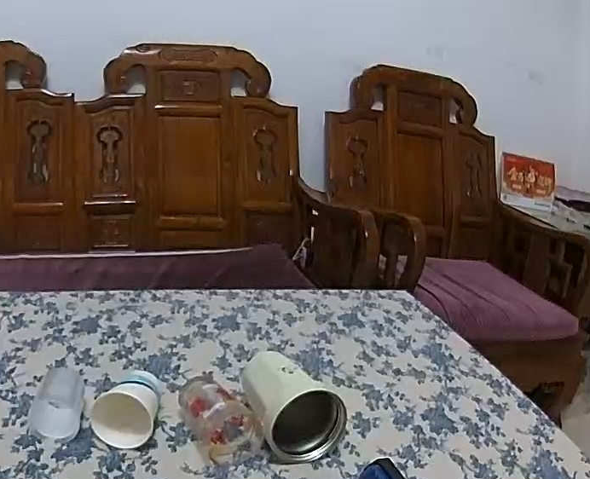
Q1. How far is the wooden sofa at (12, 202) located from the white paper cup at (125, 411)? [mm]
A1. I get 1193 mm.

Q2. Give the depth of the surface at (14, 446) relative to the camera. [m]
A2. I'd estimate 0.479 m.

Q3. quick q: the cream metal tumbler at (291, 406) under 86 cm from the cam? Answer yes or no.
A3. Yes

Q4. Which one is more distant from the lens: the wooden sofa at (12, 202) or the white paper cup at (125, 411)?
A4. The wooden sofa lies farther out.

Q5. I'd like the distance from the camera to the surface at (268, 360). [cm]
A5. It's roughly 61.5 cm from the lens.

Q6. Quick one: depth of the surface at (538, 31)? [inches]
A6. It's 76.7 in away.

